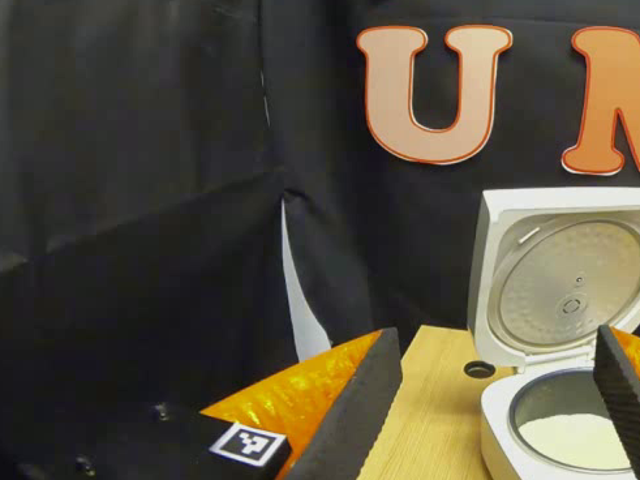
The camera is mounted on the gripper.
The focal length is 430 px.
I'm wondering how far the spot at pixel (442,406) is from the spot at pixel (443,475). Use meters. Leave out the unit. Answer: 0.170
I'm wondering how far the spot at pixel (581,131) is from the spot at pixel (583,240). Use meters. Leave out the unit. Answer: 0.396
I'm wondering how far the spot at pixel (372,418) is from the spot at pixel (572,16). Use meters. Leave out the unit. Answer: 0.788
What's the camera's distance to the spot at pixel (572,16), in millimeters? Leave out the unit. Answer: 543
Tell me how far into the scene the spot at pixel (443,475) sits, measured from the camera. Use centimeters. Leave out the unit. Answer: 46.6
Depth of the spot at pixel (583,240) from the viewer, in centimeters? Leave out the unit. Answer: 36.0
